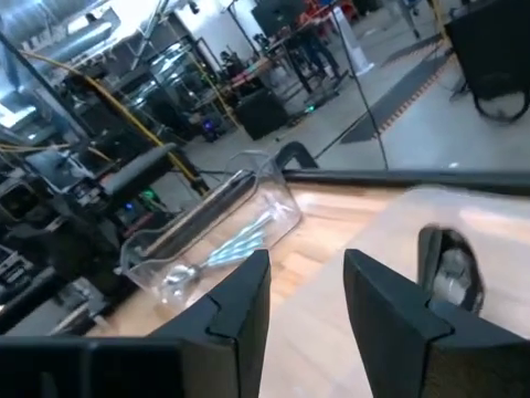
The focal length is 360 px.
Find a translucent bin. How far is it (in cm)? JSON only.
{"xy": [262, 210], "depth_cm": 65.1}
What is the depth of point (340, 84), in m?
4.625
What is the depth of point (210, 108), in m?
4.680
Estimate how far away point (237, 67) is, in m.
4.584
